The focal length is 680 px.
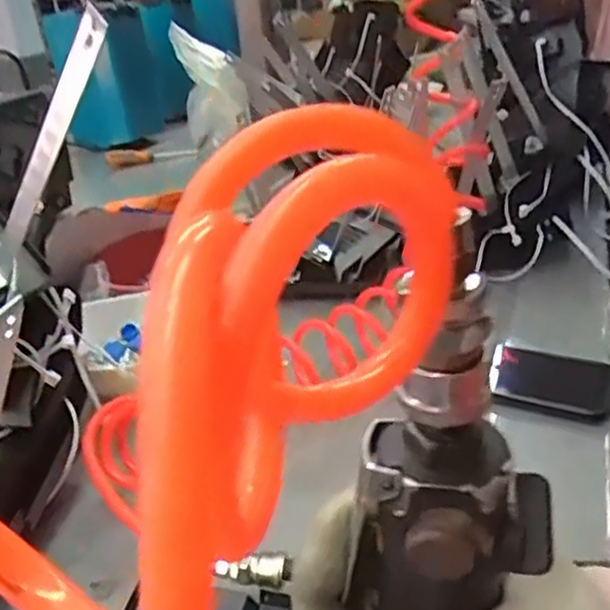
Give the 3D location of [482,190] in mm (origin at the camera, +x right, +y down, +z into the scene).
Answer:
(209, -135, 803)

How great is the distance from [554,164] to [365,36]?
1.712ft

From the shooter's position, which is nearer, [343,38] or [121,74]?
[343,38]

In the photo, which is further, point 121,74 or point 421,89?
point 121,74

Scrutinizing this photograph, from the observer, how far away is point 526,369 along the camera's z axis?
2.120 ft

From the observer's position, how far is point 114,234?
91.9 centimetres

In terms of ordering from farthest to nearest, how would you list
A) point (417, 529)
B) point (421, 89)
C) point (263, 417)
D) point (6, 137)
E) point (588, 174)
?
point (588, 174)
point (421, 89)
point (6, 137)
point (417, 529)
point (263, 417)

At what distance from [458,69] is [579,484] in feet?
1.452

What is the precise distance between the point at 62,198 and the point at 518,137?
799 millimetres

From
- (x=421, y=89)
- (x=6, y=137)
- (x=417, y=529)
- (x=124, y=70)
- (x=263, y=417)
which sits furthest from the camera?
(x=124, y=70)

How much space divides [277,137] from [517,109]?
28.56 inches

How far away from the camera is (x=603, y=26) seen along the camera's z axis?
49.88 inches

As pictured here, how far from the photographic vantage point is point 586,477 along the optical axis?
58.0 centimetres

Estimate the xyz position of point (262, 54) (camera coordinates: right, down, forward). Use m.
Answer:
(-0.082, -0.475, 1.290)

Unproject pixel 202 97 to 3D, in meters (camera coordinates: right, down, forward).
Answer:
(-0.231, -0.470, 1.539)

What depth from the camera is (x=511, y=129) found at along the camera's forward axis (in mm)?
806

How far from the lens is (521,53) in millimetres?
839

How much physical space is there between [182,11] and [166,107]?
11.10 inches

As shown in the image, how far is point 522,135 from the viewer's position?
2.676 feet

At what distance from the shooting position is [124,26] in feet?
5.875

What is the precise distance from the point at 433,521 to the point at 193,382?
117mm

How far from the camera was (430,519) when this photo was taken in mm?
177

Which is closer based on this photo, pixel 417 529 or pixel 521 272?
pixel 417 529
